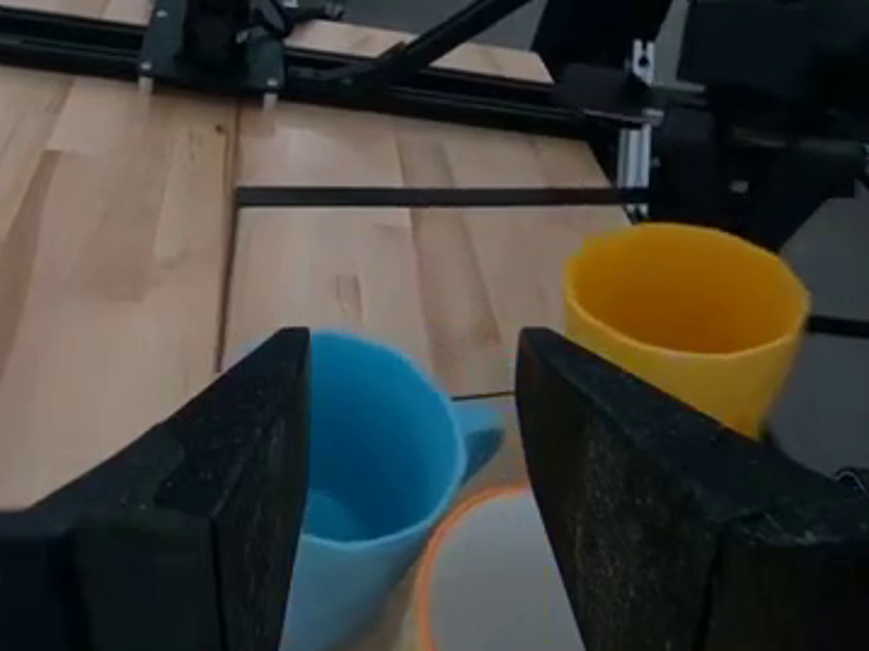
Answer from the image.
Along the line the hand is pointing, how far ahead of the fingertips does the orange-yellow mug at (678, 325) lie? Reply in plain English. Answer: 8.4 inches in the pointing direction.
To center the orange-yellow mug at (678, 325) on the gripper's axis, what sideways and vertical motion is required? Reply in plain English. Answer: Move 5.1 inches right and 3.9 inches down.
